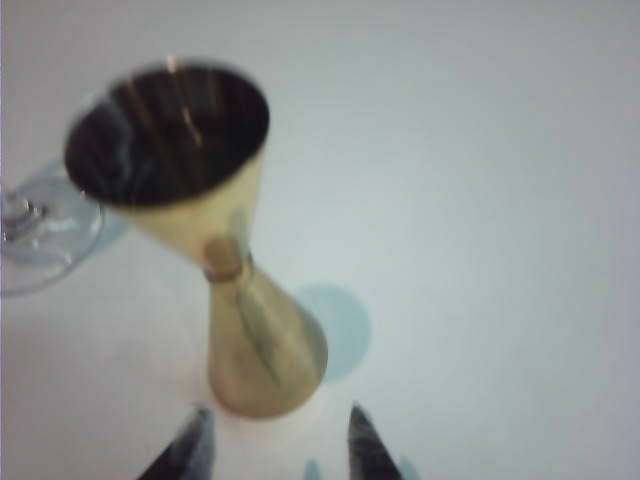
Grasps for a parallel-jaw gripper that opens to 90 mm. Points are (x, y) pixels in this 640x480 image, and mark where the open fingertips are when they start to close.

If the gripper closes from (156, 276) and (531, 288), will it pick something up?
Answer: No

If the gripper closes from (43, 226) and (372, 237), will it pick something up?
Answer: Yes

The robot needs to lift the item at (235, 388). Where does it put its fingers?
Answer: [[82, 278], [322, 167]]

